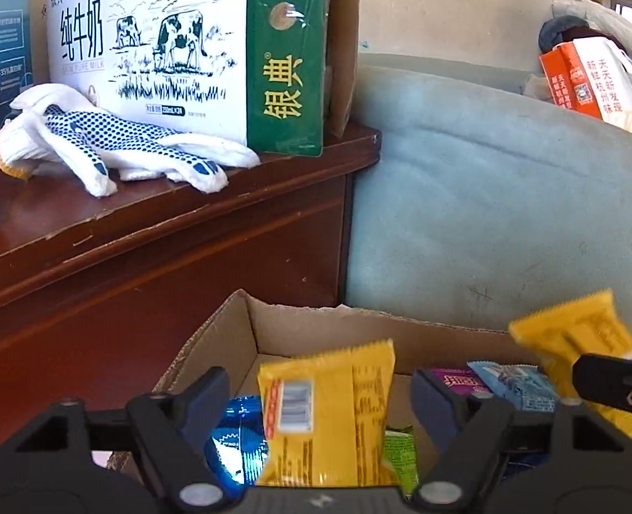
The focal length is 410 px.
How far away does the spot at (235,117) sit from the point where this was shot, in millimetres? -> About 268 millimetres.
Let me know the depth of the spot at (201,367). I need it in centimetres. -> About 25.9 centimetres.
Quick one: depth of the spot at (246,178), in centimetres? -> About 26.0 centimetres.
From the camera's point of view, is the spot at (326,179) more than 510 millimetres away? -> No.
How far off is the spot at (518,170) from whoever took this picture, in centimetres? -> About 27.2 centimetres.
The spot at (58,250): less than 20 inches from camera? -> Yes.
